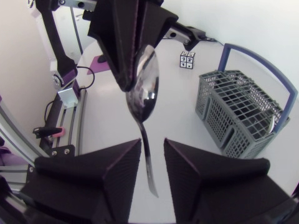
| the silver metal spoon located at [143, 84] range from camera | 77 mm |
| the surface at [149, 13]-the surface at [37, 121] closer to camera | The surface at [149, 13] |
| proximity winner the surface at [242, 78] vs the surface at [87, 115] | The surface at [242, 78] |
